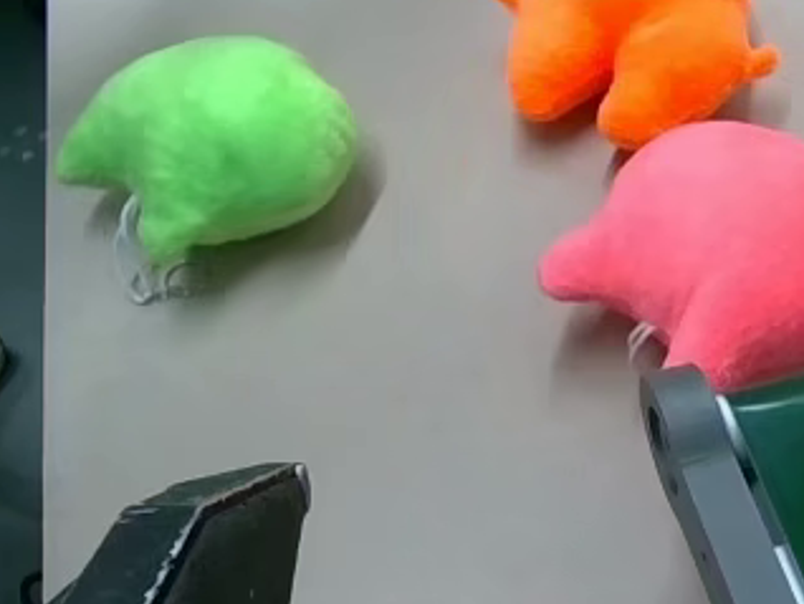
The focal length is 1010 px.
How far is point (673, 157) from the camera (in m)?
0.306
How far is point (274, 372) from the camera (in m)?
0.333
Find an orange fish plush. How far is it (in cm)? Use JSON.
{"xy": [635, 16], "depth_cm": 35.3}
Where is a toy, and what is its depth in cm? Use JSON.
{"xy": [737, 243], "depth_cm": 28.4}
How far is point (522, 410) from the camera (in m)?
0.315
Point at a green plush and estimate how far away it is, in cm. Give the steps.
Location: (231, 142)
Opposite edges: (137, 227), (298, 55)
Apparent span = √((298 - 137)² + (227 - 55)²) = 236 px
Actual span ≈ 8.3 cm
Distance from the camera = focal length × actual span / apparent span = 1010 × 8.3 / 236 = 35.5 cm
